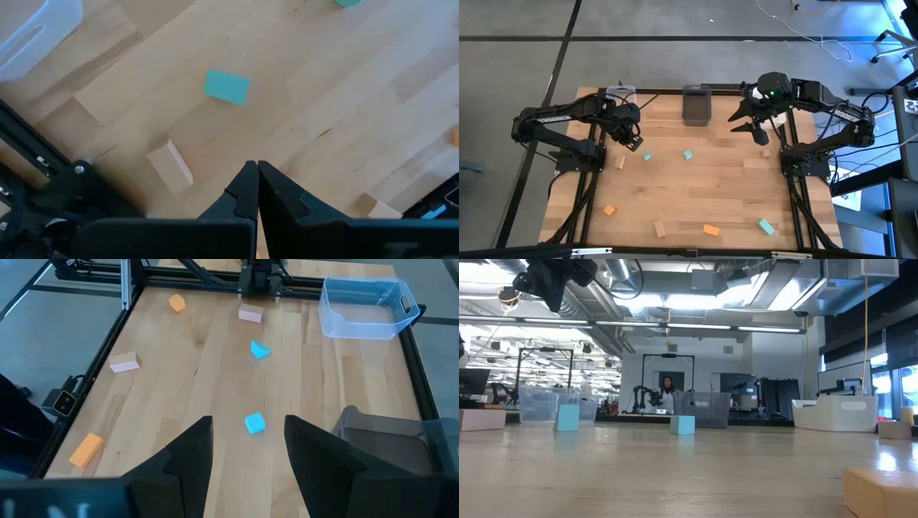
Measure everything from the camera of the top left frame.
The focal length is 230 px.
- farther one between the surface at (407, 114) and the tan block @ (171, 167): The surface at (407, 114).
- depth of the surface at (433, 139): 16 inches.
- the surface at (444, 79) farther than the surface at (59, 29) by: 5 inches.
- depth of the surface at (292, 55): 12 inches.
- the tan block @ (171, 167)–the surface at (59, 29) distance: 7 inches.
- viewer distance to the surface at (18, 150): 10 inches.
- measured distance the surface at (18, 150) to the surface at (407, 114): 21 inches.
